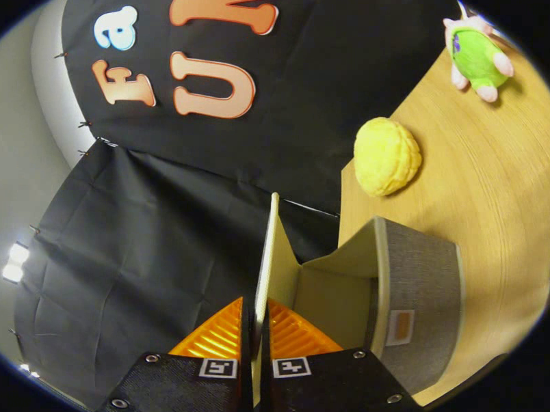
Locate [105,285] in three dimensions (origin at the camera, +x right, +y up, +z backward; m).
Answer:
(-0.715, -0.398, -0.697)

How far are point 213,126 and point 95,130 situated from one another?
896mm

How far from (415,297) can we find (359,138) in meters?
0.380

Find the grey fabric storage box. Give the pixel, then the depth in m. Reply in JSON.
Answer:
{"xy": [419, 291], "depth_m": 0.159}

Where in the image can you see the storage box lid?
(267, 257)

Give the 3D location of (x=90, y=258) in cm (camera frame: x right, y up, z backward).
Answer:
(-82.9, -28.2, -73.9)

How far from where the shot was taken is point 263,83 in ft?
1.923

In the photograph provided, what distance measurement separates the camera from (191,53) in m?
0.500

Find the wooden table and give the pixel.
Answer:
[494, 189]

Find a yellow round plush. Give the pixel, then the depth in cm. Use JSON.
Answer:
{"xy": [386, 156], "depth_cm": 35.6}

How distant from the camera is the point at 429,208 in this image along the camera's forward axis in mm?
333

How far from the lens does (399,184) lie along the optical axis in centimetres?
37.6

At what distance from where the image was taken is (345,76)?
0.496 metres

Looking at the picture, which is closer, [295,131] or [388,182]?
[388,182]

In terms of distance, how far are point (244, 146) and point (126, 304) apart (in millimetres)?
906

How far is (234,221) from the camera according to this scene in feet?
3.029

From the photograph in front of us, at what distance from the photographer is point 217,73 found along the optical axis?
570 mm

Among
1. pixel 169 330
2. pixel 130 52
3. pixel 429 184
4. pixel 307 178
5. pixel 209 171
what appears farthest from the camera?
pixel 209 171

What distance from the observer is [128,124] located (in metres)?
0.887

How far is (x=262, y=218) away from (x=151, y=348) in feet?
2.604

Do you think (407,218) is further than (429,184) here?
Yes
